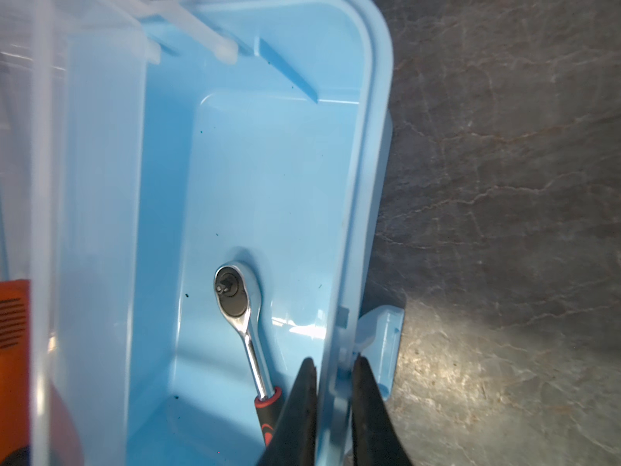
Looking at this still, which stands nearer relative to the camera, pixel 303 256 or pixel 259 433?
pixel 303 256

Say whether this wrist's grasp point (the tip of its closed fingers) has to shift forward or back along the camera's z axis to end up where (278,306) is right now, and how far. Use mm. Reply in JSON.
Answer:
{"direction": "forward", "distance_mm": 64}

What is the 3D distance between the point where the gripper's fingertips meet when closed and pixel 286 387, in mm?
81

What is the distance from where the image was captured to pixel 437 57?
124 mm

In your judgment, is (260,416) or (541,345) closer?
(541,345)

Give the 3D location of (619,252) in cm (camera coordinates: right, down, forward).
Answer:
(12.5, 0.8, 9.7)

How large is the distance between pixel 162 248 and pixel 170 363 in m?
0.078

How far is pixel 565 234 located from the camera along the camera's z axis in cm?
10.4

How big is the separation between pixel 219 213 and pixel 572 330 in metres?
0.187

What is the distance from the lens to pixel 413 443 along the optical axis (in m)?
0.143

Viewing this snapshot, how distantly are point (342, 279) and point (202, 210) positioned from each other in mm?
125

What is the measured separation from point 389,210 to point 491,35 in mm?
87

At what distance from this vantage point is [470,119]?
119 mm

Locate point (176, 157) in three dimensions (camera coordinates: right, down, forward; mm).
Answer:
(-81, -43, 164)

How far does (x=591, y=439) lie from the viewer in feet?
0.344

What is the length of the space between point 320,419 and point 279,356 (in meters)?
0.090

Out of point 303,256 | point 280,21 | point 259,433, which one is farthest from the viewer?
point 259,433

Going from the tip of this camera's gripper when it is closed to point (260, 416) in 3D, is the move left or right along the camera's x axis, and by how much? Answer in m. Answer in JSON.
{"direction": "left", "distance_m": 0.037}

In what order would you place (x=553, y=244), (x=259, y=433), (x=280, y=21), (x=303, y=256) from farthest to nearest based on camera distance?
(x=259, y=433) → (x=303, y=256) → (x=553, y=244) → (x=280, y=21)

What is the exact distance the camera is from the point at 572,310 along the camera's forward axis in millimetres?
105

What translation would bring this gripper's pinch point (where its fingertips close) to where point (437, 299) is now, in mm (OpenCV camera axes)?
(58, -17, 36)

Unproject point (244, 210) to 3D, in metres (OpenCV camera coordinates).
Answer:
(-0.039, -0.013, 0.160)

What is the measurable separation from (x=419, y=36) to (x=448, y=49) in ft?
0.054

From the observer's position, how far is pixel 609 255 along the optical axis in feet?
0.321

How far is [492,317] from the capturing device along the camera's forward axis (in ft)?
0.394

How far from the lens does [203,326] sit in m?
0.181

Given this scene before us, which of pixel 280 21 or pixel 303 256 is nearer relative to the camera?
pixel 280 21
